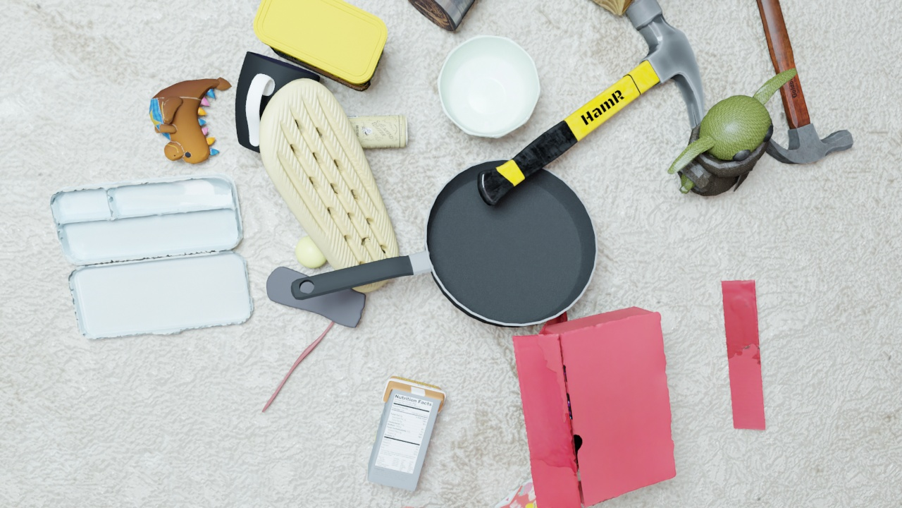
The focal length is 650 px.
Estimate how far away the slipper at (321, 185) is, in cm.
73.9
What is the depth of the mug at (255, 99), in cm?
71.4
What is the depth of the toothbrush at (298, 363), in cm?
80.2
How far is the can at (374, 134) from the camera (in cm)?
76.6
